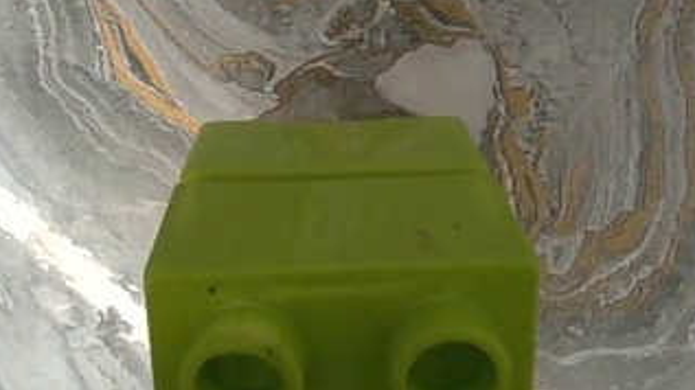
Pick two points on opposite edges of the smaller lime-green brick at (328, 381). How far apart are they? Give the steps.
Actual size ≈ 3.0 cm
Opposite edges: (156, 381), (531, 381)
Size in pixels = 531 - 156 = 375 px
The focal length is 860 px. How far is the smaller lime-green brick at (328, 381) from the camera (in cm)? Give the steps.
Depth = focal length · actual size / size in pixels = 860 · 3.0 / 375 = 6.9 cm
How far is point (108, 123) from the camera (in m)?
0.145
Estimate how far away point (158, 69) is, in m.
0.143
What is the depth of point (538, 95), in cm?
14.5
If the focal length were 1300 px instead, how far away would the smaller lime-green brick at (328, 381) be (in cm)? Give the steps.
Depth = focal length · actual size / size in pixels = 1300 · 3.0 / 375 = 10.4 cm
